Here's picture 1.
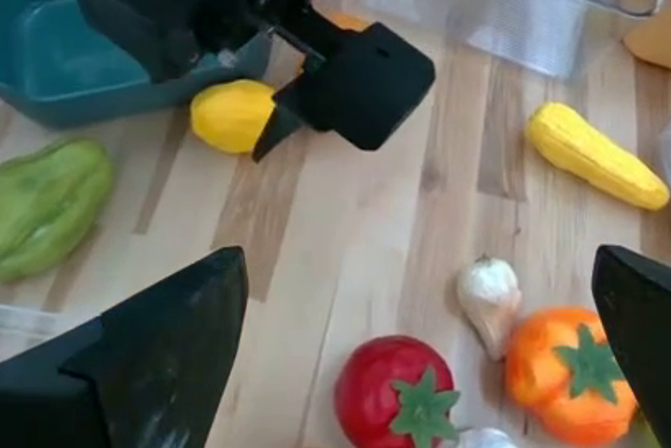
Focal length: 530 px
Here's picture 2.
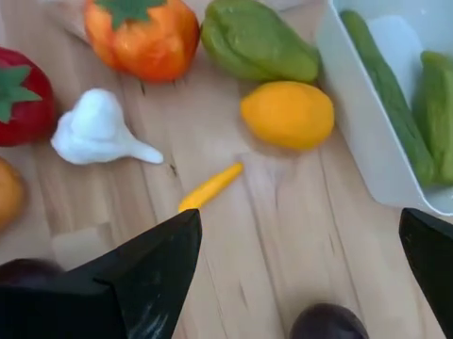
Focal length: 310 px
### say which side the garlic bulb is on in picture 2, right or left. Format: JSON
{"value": "left"}

